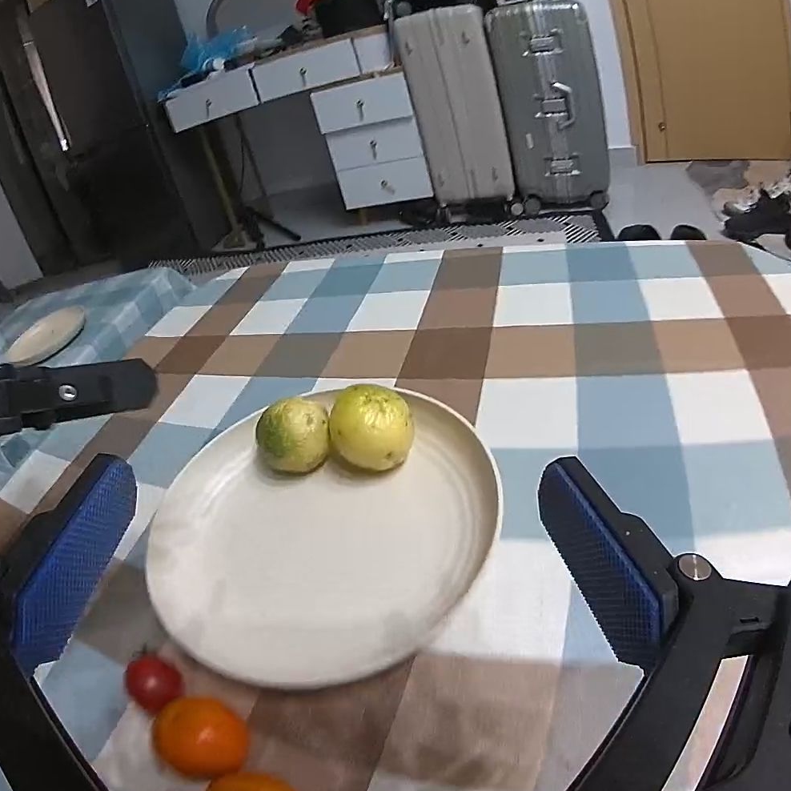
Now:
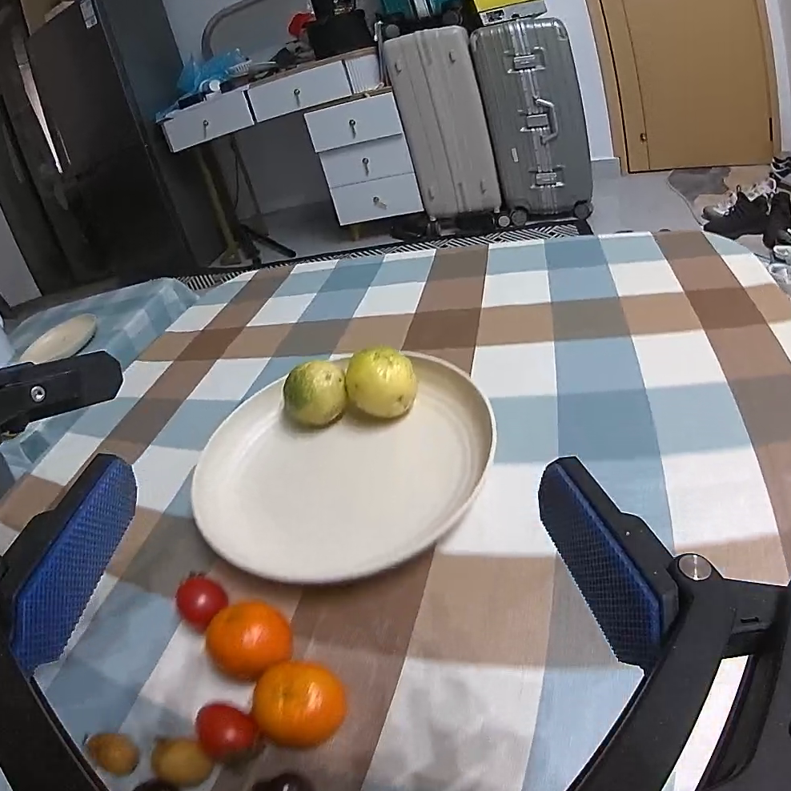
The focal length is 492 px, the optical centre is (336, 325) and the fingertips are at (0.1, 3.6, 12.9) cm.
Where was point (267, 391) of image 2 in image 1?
[242, 425]
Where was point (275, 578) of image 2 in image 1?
[233, 676]
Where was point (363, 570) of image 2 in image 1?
[335, 677]
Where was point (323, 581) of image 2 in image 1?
[287, 686]
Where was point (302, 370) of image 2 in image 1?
[278, 412]
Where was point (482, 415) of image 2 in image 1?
[486, 477]
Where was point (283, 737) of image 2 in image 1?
out of view
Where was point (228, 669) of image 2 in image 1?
[179, 768]
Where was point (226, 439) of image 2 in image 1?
[190, 484]
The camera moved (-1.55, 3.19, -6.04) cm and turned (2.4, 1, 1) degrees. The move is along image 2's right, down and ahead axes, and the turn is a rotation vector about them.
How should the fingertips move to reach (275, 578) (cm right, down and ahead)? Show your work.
In image 1: (233, 676)
Lens distortion: too large to triangulate
Depth by eye: about 23.3 cm
Right of the camera: about -3.2 cm
Down from the camera: about 13.3 cm
From the fingertips = (right, down, depth) - fingertips = (-3.2, 13.3, 23.3) - (0.1, 3.6, 12.9) = (-3.3, 9.7, 10.4) cm
Is that point where the fingertips would close? no
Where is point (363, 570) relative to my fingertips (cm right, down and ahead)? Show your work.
In image 1: (335, 677)
Lens distortion: too large to triangulate
Depth by eye: about 22.5 cm
Right of the camera: about 1.3 cm
Down from the camera: about 12.3 cm
From the fingertips = (right, down, depth) - fingertips = (1.3, 12.3, 22.5) - (0.1, 3.6, 12.9) = (1.2, 8.7, 9.6) cm
Is that point where the fingertips would close? no
